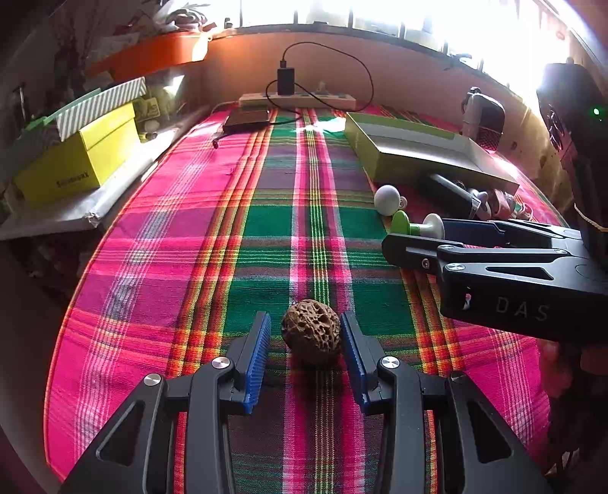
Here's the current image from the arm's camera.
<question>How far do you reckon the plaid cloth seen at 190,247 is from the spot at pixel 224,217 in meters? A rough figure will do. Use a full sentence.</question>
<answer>The estimated distance from the spot at pixel 224,217 to the plaid cloth seen at 190,247 is 0.04 meters.</answer>
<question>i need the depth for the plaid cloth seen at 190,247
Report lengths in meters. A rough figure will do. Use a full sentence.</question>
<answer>The distance between the lens and the plaid cloth seen at 190,247 is 0.16 meters.</answer>
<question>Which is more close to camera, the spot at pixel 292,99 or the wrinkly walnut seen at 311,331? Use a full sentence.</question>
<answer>Between the spot at pixel 292,99 and the wrinkly walnut seen at 311,331, the one closer to the camera is the wrinkly walnut seen at 311,331.</answer>
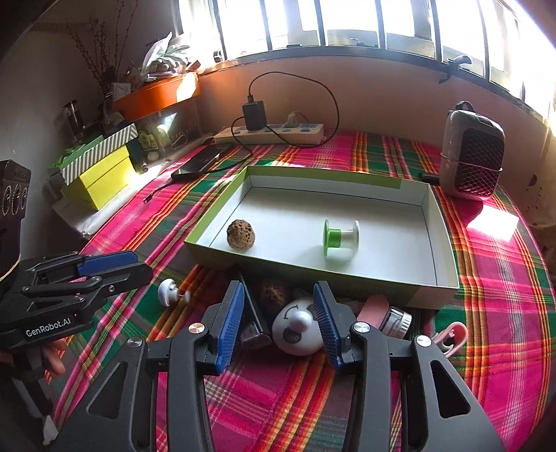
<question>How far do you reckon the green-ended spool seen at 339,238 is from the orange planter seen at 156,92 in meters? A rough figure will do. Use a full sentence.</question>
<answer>The estimated distance from the orange planter seen at 156,92 to the green-ended spool seen at 339,238 is 0.52 meters.</answer>
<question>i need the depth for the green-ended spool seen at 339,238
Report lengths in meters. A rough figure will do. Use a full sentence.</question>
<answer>The distance between the lens and the green-ended spool seen at 339,238 is 0.18 meters.</answer>
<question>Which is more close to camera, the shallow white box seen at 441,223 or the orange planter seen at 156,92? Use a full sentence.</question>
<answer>Between the shallow white box seen at 441,223 and the orange planter seen at 156,92, the one closer to the camera is the shallow white box.</answer>
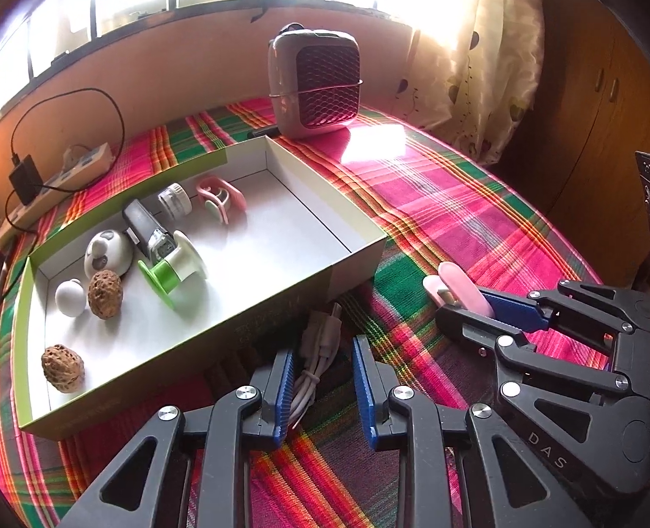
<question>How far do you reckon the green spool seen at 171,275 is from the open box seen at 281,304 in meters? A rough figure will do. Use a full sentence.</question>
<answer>The estimated distance from the open box seen at 281,304 to the green spool seen at 171,275 is 0.06 meters.</answer>
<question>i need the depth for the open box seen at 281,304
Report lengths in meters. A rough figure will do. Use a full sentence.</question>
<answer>The distance between the lens and the open box seen at 281,304 is 0.11 meters.</answer>
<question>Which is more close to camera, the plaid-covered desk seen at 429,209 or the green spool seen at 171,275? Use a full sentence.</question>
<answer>Between the plaid-covered desk seen at 429,209 and the green spool seen at 171,275, the one closer to the camera is the green spool.</answer>
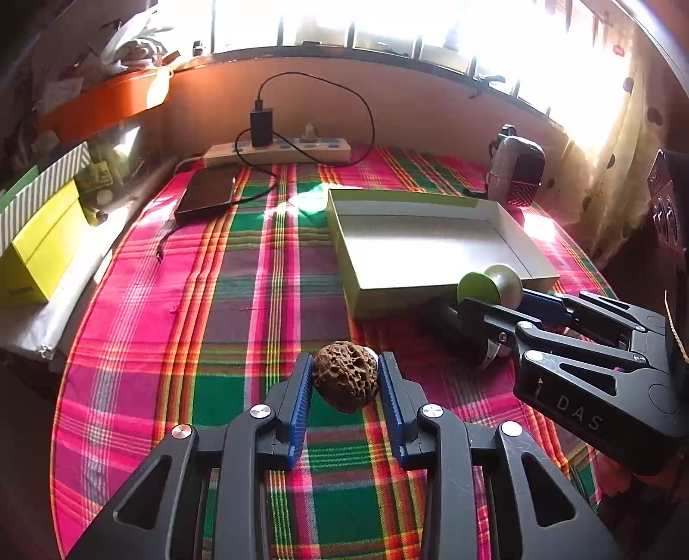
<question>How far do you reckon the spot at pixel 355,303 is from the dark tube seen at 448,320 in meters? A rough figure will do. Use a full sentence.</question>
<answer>The estimated distance from the dark tube seen at 448,320 to the spot at pixel 355,303 is 0.07 meters.</answer>
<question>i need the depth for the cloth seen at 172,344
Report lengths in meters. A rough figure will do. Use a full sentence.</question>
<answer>The distance between the lens and the cloth seen at 172,344 is 0.17 meters.</answer>
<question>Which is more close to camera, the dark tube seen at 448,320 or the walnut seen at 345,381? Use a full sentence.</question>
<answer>Between the dark tube seen at 448,320 and the walnut seen at 345,381, the one closer to the camera is the walnut.</answer>
